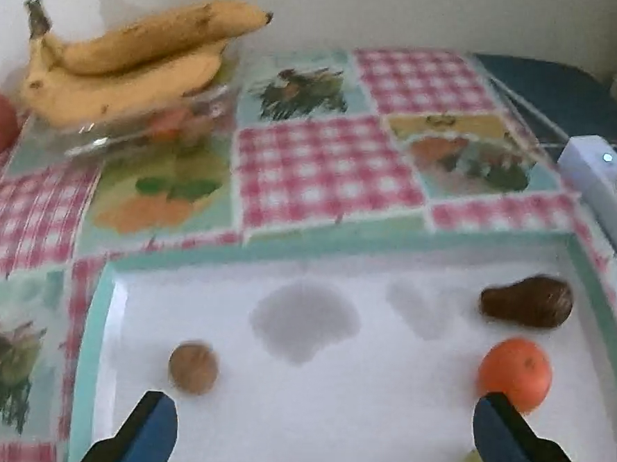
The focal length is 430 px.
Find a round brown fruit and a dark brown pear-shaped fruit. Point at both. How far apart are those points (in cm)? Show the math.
Round brown fruit: pixel (193, 368), depth: about 19.7 cm
Dark brown pear-shaped fruit: pixel (527, 300), depth: about 21.4 cm
Difference in the image plane: about 17.8 cm
Depth difference = 21.4 - 19.7 = 1.7 cm
Straight-line distance = sqrt(difference in the image plane^2 + depth difference^2) = sqrt(17.8^2 + 1.7^2) = 17.9 cm
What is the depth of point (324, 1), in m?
0.37
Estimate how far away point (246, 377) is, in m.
0.22
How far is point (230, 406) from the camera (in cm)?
20.8
